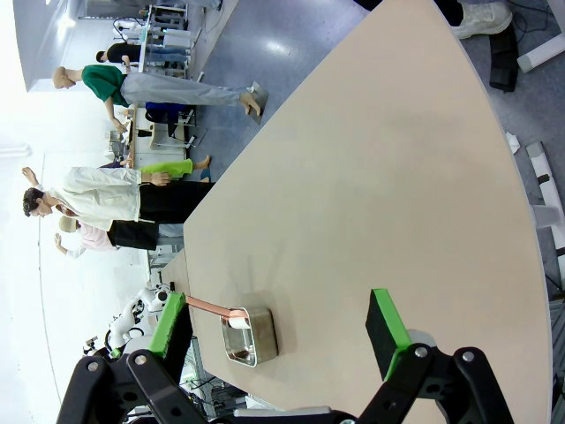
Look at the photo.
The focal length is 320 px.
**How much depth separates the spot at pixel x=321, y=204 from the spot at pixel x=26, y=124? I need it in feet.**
11.2 ft

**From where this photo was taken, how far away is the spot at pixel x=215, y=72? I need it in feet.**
11.4 ft

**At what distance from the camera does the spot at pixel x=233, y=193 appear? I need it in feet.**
2.6 ft

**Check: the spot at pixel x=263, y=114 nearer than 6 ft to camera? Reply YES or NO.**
NO

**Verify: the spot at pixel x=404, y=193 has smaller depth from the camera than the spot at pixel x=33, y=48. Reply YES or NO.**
YES

